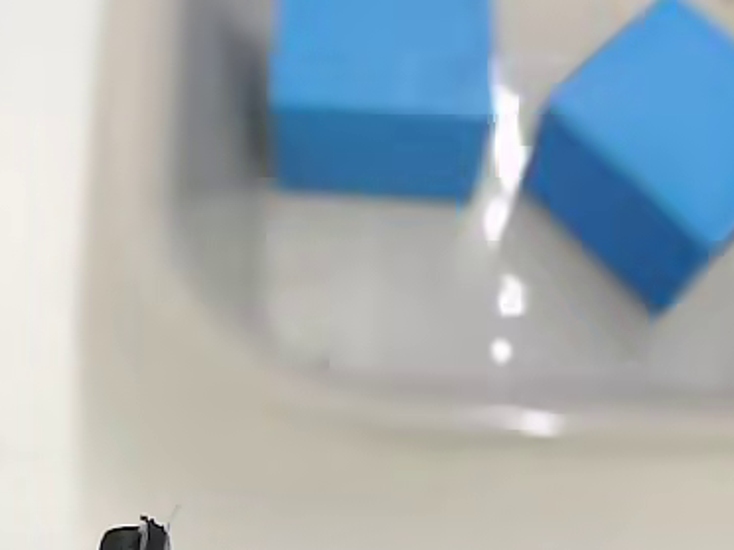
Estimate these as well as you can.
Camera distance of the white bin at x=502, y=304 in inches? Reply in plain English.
The camera sees the white bin at x=502, y=304 at a depth of 13.0 in.
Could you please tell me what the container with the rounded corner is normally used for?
Holding or storing things
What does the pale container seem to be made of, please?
Plastic, it seems
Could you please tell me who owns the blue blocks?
I'm sorry, but the photo doesn't show who owns them.
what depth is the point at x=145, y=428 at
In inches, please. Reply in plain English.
The point at x=145, y=428 appears at a camera distance of 12.5 in.
